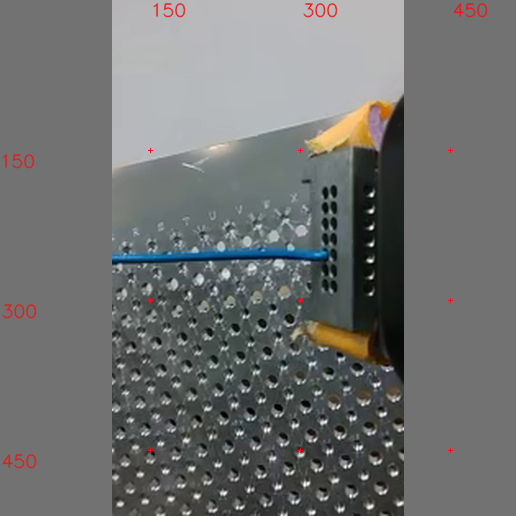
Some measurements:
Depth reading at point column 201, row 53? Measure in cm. about 36.0 cm
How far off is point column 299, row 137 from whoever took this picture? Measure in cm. about 34.2 cm
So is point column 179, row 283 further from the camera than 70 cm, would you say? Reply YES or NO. NO
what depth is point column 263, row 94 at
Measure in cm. about 35.3 cm
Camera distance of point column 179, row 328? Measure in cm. about 35.9 cm
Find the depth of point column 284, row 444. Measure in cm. about 34.7 cm
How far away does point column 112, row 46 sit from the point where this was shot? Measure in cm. about 37.1 cm
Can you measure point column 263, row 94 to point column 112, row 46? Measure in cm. about 12.2 cm
